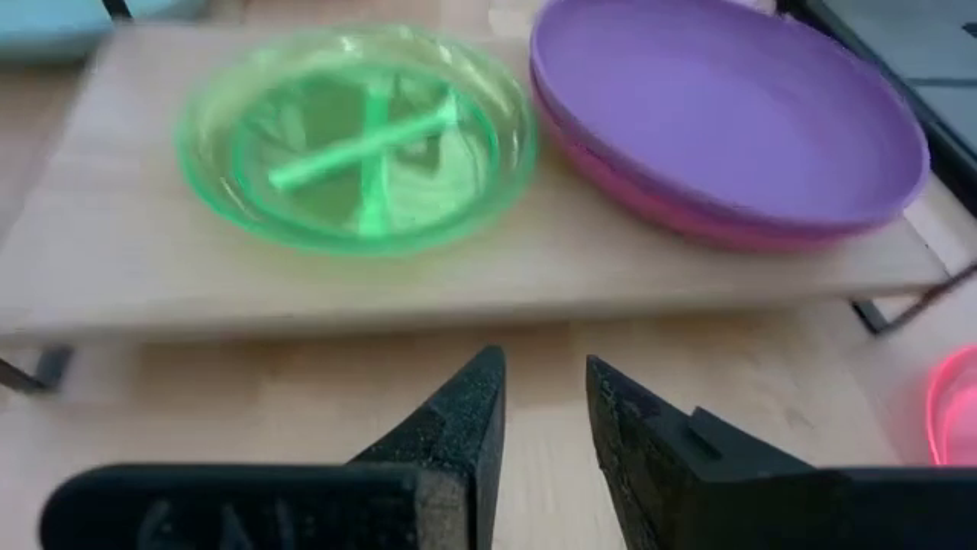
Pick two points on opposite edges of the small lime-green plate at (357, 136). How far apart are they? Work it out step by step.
Physical size ≈ 15.8 cm
Edges: (177, 140), (535, 140)
Size in the image = 535 − 177 = 358 px
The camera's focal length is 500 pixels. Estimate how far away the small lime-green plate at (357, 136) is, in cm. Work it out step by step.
Distance = focal length × physical size / size in the image = 500 × 15.8 / 358 = 22.1 cm
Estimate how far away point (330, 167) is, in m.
0.22
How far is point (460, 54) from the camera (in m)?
0.28
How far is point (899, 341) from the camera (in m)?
0.26
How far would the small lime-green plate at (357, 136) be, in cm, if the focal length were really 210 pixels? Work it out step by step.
Distance = focal length × physical size / size in the image = 210 × 15.8 / 358 = 9.3 cm
